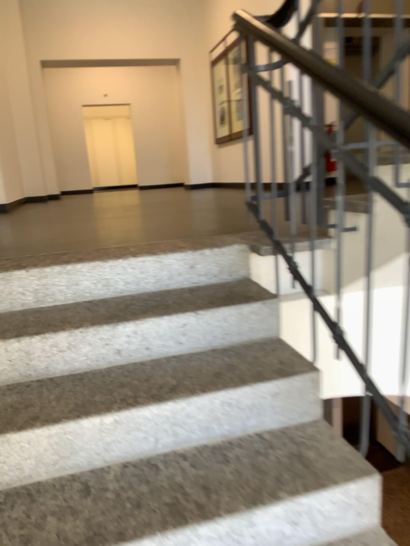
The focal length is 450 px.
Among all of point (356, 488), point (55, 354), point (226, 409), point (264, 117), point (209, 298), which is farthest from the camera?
point (264, 117)

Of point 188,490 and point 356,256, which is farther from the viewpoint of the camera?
point 356,256

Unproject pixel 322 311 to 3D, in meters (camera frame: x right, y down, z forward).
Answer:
(0.38, 0.14, 1.45)

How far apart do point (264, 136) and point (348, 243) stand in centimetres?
56

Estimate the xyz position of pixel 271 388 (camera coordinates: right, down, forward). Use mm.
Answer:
(205, 371, 1381)

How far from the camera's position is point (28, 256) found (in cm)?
195

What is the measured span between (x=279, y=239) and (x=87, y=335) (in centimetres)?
83

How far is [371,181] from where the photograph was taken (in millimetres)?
1186

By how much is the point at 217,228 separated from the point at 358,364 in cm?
130

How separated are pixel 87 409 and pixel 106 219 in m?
2.00

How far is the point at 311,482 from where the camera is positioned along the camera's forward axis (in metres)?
1.17

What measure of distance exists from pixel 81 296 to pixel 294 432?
3.08 ft

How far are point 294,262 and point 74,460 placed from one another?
116 centimetres

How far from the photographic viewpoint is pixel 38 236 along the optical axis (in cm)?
250

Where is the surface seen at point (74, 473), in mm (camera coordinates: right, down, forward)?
(-364, 581, 1270)

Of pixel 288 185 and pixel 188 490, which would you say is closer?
pixel 188 490

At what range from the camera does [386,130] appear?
42.7 inches

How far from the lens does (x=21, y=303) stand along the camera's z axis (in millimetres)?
1719

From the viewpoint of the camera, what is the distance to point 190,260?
187 cm

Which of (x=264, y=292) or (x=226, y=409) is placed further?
(x=264, y=292)

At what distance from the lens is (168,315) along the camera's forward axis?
1.57 metres

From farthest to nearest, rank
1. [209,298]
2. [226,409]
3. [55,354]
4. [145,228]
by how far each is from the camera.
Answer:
[145,228]
[209,298]
[55,354]
[226,409]

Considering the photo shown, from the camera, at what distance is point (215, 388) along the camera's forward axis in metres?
1.37
